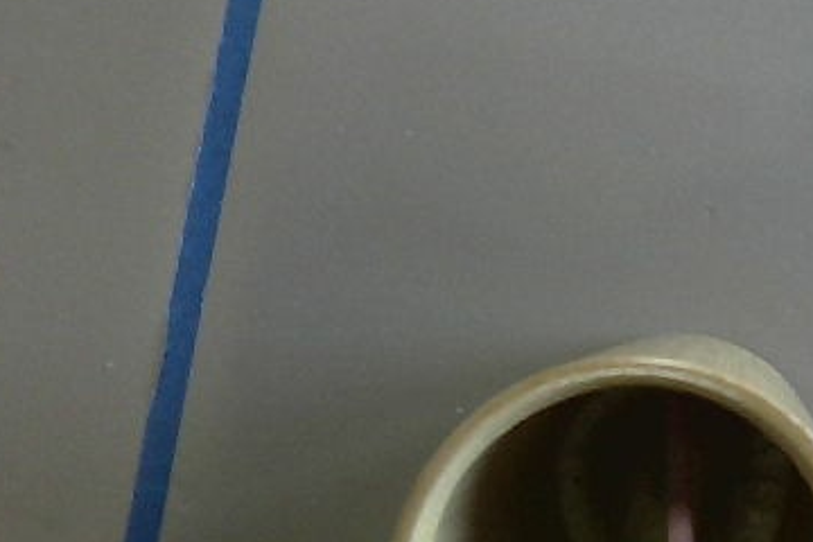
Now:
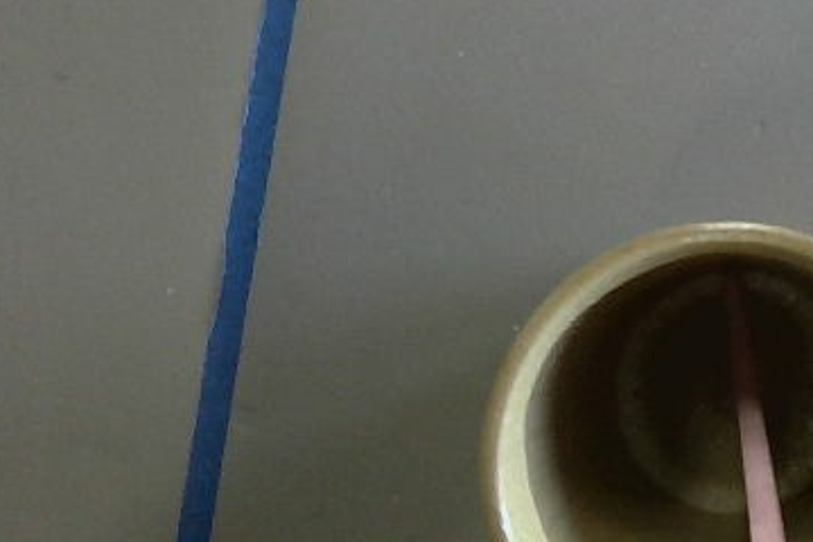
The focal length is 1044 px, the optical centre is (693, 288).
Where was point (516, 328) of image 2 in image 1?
[459, 409]
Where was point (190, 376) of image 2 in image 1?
[129, 450]
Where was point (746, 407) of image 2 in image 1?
[680, 508]
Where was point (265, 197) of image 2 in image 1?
[209, 272]
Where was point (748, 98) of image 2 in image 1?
[698, 183]
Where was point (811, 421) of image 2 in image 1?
[753, 512]
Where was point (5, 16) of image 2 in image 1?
out of view
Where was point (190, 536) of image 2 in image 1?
out of view
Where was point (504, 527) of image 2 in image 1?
out of view
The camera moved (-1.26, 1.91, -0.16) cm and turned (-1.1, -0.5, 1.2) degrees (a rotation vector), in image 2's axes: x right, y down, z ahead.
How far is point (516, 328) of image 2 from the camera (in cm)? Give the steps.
Same point in image 1: (459, 409)
Lens distortion: small
With the camera's turn undone = (459, 409) rotated by (1.1, 0.5, -1.2) degrees = (471, 393)
Parallax in y = 393 - 328 = 65 px
Pixels from centre = 393 - 288 = 105 px
Depth = (focal length * move down - pixels from centre * move ahead) / parallax = (1044 * 1.91 - 105 * (-0.16)) / 65 = (1994.04 - (-16.8)) / 65 = 2010.84 / 65 = 30.9 cm
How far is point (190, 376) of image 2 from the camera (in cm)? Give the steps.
Same point in image 1: (129, 450)
Lens distortion: small
With the camera's turn undone = (129, 450) rotated by (1.1, 0.5, -1.2) degrees = (146, 440)
Parallax in y = 440 - 376 = 64 px
Pixels from centre = 440 - 288 = 152 px
Depth = (focal length * move down - pixels from centre * move ahead) / parallax = (1044 * 1.91 - 152 * (-0.16)) / 64 = (1994.04 - (-24.32)) / 64 = 2018.36 / 64 = 31.5 cm
